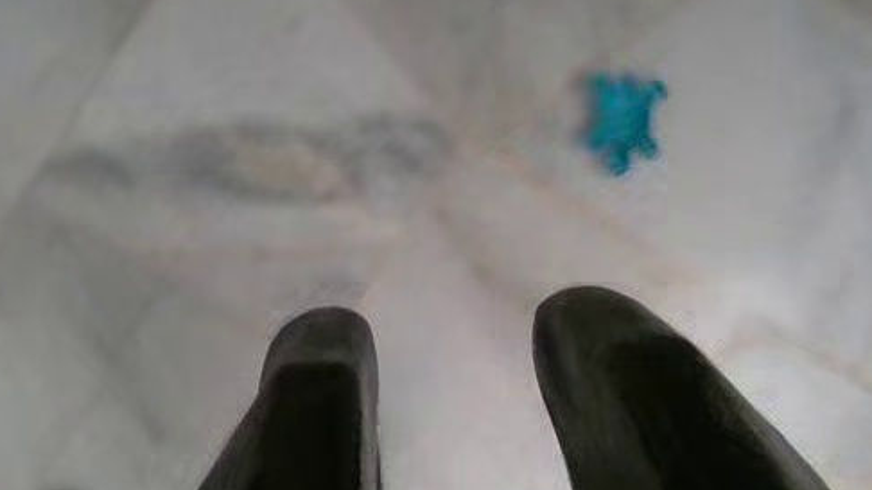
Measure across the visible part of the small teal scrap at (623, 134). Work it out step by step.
Real size ~ 9.1 cm
Opposite edges: (621, 175), (628, 74)
Size in the image = sqrt((628 - 621)**2 + (175 - 74)**2) = 101 px
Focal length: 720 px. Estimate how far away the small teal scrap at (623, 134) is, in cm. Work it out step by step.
Distance = focal length * real size / size in the image = 720 * 9.1 / 101 = 64.9 cm
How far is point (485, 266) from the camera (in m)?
0.653
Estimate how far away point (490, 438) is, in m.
0.646
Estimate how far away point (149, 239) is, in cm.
66.4
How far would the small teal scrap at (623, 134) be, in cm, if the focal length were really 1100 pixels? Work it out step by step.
Distance = focal length * real size / size in the image = 1100 * 9.1 / 101 = 99.1 cm
